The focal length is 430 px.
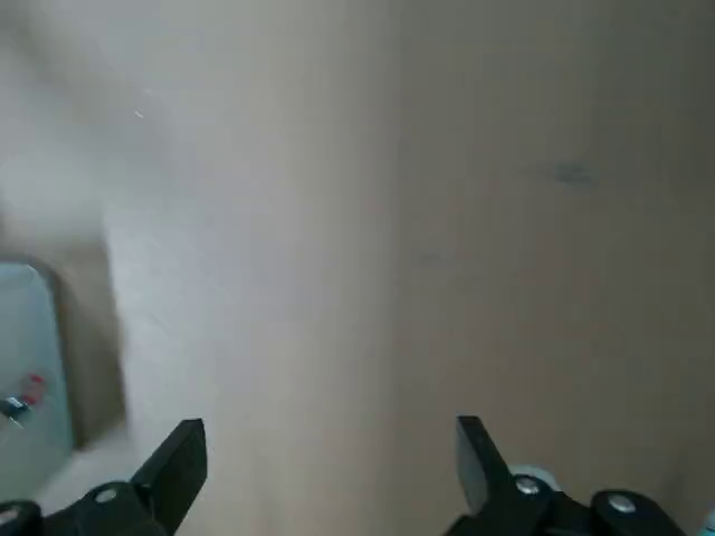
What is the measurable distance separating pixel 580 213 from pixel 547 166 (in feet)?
0.195

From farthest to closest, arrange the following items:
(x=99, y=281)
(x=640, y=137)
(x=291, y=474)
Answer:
(x=291, y=474), (x=99, y=281), (x=640, y=137)

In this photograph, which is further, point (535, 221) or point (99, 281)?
point (99, 281)

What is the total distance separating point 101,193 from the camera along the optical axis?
1.497 feet

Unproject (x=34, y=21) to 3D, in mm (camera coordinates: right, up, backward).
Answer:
(-317, 242, -421)

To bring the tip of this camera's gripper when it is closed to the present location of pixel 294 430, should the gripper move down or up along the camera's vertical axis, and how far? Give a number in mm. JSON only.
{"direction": "down", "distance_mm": 135}

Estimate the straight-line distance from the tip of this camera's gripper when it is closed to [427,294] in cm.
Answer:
32.0

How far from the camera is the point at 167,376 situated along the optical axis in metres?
0.502

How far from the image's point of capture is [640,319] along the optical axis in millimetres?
460

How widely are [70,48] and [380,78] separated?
0.307 metres

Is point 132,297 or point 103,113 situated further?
point 132,297

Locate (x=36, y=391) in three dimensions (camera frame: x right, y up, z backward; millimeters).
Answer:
(-330, -124, -439)

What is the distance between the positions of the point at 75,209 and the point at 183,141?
144 mm

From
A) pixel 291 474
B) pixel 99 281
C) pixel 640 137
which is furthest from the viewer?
pixel 291 474

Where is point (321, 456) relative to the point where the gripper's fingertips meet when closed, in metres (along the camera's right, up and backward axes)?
(-0.037, -0.169, -0.361)

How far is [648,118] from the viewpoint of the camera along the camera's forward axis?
41.4cm

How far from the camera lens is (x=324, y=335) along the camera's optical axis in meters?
0.480

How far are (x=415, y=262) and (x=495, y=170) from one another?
0.123 metres

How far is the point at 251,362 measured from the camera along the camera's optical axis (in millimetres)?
492

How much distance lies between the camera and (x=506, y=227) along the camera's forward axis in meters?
0.444

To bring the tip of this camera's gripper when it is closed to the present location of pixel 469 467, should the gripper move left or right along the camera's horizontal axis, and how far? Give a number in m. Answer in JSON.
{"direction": "right", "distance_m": 0.040}

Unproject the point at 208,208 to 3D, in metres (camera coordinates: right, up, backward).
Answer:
(-0.158, 0.065, -0.454)

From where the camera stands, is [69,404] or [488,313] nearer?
[488,313]

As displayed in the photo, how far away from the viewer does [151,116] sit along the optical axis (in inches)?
17.15

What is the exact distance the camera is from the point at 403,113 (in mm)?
423

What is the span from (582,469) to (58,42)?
28.61 inches

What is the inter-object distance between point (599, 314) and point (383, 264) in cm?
23.7
